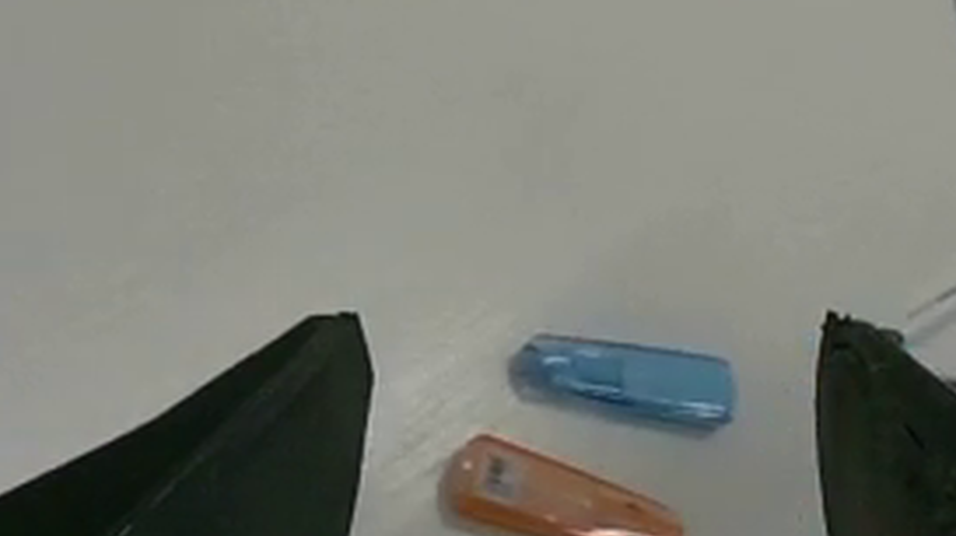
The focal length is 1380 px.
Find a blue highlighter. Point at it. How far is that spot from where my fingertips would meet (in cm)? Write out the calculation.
Where the fingertips would meet: at (577, 347), depth: about 14.9 cm
Blue highlighter: at (677, 387), depth: about 50.5 cm
Forward = object depth - fingertip depth = 50.5 - 14.9 = 35.6 cm
Right of the fingertips: about 2.1 cm
Down from the fingertips: about 5.9 cm
Straight-line distance = sqrt(forward^2 + right^2 + down^2) = sqrt(35.6^2 + 2.1^2 + 5.9^2) = 36.1 cm
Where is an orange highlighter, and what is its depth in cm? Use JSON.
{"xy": [506, 488], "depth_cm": 45.3}
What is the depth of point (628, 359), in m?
0.501
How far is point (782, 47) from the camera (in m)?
0.632
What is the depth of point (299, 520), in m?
0.123
